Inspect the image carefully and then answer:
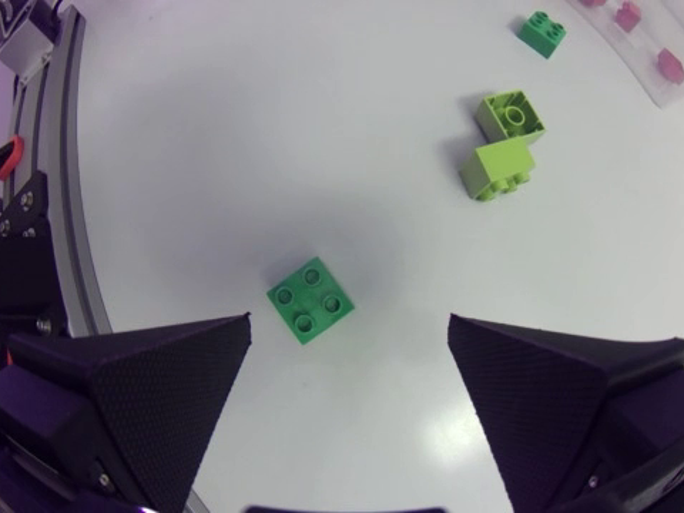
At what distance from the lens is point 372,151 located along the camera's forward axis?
0.183 meters

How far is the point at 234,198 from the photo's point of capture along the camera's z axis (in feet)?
0.602

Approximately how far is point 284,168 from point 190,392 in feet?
0.471

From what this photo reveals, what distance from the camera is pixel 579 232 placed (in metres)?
0.169

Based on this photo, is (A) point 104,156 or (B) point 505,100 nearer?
(B) point 505,100

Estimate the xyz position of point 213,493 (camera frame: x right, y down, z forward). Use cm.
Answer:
(-8.6, 15.8, 16.0)

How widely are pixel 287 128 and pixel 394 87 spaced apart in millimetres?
74

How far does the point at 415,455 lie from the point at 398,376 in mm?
52

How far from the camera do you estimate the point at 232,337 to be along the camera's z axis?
9.6 centimetres

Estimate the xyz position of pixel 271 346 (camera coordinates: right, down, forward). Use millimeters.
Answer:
(-39, 50, 171)

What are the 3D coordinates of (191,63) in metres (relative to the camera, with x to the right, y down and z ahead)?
(-0.120, -0.149, 0.201)

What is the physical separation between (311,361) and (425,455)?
0.087 m

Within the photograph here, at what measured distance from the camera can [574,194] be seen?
0.566 ft

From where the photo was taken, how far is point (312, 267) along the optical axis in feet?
0.508

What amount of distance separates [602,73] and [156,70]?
39.0 centimetres

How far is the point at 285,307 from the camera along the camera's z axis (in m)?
0.155

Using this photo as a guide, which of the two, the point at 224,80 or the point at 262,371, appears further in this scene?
the point at 224,80

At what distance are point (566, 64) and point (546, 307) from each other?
0.661ft

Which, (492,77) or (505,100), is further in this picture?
(492,77)

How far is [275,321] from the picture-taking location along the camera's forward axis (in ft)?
0.567

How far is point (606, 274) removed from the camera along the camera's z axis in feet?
0.538
